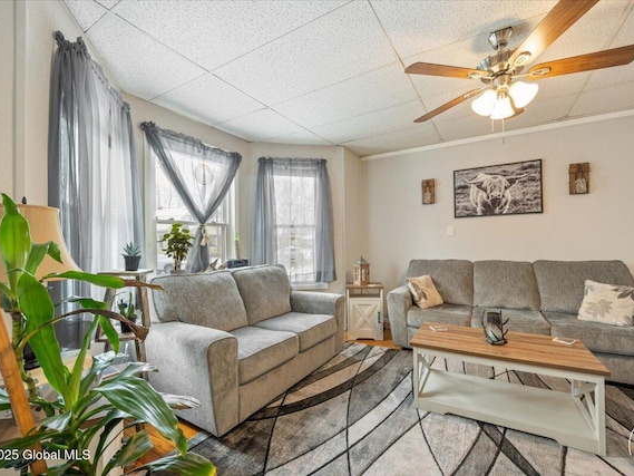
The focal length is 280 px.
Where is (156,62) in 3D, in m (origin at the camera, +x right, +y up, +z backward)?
(-1.12, 1.23, -2.05)

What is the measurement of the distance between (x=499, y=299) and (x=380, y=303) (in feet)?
4.09

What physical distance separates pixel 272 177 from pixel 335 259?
135 cm

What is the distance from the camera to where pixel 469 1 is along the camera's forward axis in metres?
1.44

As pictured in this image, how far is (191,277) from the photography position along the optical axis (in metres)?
2.31

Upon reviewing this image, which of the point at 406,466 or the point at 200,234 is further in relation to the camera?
the point at 200,234

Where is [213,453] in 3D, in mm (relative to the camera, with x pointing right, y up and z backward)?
(-560, -1177, -1579)

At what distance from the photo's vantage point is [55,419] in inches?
27.7

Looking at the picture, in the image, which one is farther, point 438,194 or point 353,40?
point 438,194

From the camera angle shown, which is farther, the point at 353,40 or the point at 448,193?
the point at 448,193

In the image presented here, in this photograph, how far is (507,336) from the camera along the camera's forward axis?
197 centimetres

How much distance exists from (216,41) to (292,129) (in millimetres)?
1457

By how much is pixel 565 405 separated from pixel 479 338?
57cm

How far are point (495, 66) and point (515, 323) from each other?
204 cm

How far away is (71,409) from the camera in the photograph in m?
0.76

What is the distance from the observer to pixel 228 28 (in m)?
1.70

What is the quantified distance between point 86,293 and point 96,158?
83 centimetres

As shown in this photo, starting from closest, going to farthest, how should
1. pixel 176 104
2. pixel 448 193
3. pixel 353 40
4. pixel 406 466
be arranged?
1. pixel 406 466
2. pixel 353 40
3. pixel 176 104
4. pixel 448 193

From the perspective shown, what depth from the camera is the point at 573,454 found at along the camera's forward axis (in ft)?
4.64

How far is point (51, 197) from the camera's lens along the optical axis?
1.53 m

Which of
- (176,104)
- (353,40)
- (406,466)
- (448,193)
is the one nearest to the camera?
(406,466)

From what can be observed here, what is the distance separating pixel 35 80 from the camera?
146 centimetres

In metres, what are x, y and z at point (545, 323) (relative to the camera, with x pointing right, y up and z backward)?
(1.95, -0.73, -2.28)
